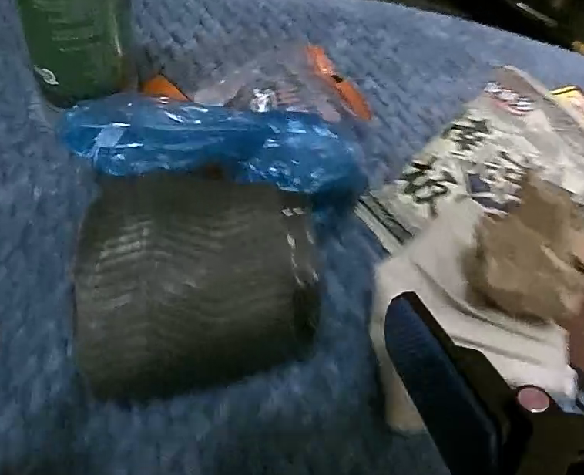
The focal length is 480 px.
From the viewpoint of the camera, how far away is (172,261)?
135mm

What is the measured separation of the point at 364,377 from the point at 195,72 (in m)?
0.20

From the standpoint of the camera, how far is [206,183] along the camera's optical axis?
157 mm

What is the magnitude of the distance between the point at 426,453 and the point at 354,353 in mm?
49

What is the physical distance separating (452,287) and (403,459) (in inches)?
2.51

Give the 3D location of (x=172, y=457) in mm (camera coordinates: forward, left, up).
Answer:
(142, 35, -73)

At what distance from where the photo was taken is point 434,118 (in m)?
0.28

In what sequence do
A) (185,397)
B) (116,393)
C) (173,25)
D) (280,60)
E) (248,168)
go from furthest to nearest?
1. (173,25)
2. (280,60)
3. (248,168)
4. (185,397)
5. (116,393)

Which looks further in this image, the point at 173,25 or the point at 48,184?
the point at 173,25

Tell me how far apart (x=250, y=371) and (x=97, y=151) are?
3.85 inches

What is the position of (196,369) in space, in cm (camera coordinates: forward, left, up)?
(14.0, 2.8, -4.1)

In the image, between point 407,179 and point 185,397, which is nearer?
point 185,397

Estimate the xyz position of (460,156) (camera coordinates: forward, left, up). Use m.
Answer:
(0.207, -0.078, 0.034)

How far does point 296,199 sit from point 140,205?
5.0 cm

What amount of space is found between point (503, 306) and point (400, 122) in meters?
0.15

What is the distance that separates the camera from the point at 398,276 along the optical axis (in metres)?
0.17

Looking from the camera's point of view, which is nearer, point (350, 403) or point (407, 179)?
point (350, 403)

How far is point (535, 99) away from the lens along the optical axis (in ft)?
0.68

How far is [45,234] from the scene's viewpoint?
0.18 meters

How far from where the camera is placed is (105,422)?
14.3 cm

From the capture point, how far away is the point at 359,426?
0.16 metres

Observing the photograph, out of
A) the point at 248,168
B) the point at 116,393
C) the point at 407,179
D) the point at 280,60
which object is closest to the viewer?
the point at 116,393

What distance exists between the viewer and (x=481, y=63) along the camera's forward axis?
1.092 feet
